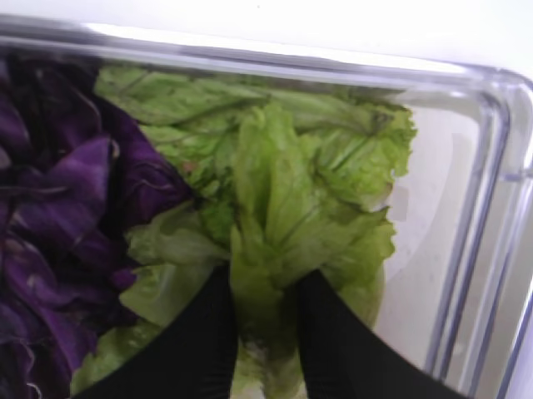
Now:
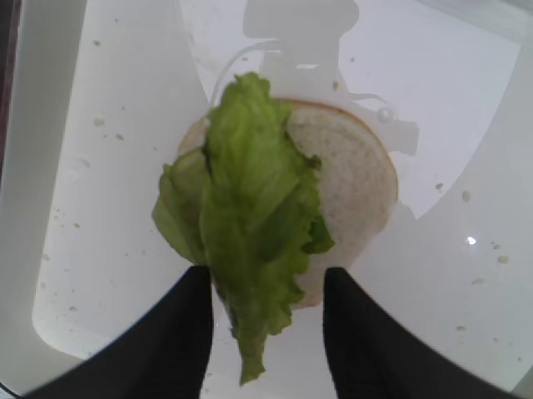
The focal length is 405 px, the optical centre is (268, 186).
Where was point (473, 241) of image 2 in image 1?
out of view
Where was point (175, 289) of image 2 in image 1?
on the gripper
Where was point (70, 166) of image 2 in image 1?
out of view
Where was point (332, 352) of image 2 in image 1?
on the gripper
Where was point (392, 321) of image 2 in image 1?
on the gripper
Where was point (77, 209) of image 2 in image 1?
out of view
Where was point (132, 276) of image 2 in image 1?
out of view
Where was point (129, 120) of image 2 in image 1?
out of view
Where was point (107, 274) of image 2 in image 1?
out of view
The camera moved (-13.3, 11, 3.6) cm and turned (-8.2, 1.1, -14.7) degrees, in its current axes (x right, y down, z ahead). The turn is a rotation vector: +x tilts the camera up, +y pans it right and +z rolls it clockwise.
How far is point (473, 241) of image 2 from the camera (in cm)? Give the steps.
Match in image 1: out of view, so can't triangulate
Depth by eye ≈ 17.1 cm
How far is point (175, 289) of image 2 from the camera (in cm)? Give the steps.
Match in image 1: it moves with the camera, so can't triangulate
Depth by eye ≈ 10.1 cm
